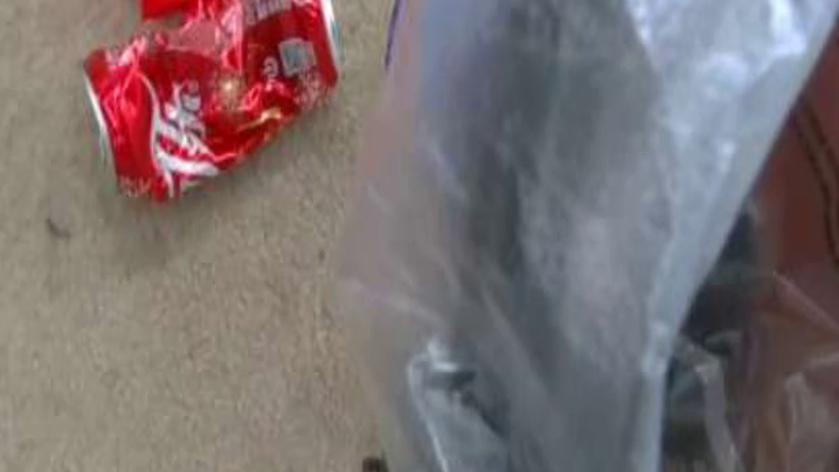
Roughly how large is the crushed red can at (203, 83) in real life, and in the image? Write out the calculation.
Actual span ≈ 12.9 cm
Opposite edges: (103, 147), (330, 3)
Span in pixels = √((330 − 103)² + (147 − 3)²) = 269 px
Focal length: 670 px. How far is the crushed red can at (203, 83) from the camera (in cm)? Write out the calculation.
Distance from the camera = focal length × actual span / span in pixels = 670 × 12.9 / 269 = 32.1 cm
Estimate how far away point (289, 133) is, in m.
0.386
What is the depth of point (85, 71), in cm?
31.8
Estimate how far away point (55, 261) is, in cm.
34.3
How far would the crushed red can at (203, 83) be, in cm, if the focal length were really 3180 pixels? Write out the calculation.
Distance from the camera = focal length × actual span / span in pixels = 3180 × 12.9 / 269 = 152.5 cm
